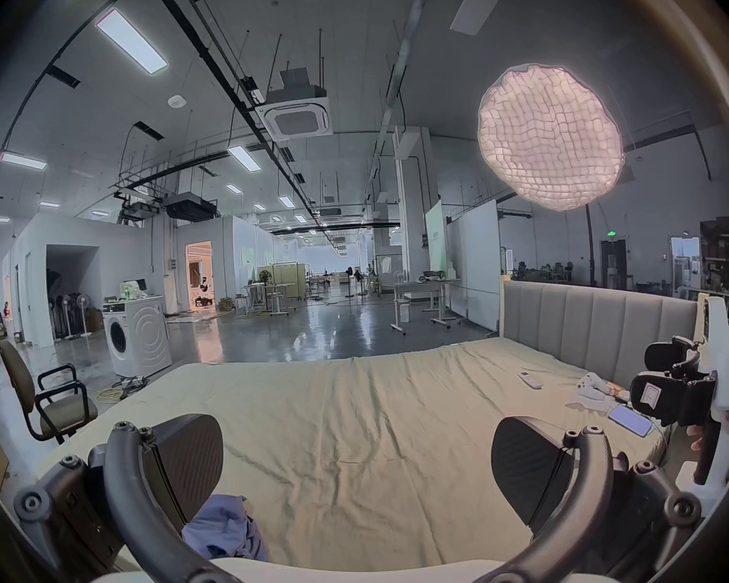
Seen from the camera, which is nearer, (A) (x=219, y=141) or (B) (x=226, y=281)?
(A) (x=219, y=141)

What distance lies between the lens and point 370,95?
457.4 cm

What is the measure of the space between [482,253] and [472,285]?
0.610 metres

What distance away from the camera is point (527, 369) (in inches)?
33.89

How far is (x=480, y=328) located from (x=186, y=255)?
322.45 inches

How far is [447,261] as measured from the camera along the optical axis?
4.048 meters

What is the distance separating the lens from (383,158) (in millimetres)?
6955

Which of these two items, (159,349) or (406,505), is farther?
(159,349)

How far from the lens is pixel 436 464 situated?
459 millimetres

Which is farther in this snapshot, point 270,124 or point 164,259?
point 164,259

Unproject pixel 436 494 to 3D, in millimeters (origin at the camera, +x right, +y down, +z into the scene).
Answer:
(153, 417, 366)

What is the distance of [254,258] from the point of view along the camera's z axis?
7.269 metres

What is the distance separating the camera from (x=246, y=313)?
5.977 m

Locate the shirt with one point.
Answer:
[225, 532]

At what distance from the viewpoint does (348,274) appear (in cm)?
754.8

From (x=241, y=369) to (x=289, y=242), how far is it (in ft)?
23.127

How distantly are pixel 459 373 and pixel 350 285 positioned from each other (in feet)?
21.705

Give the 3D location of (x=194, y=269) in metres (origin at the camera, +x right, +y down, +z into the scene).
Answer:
(-5.432, -0.749, 6.486)
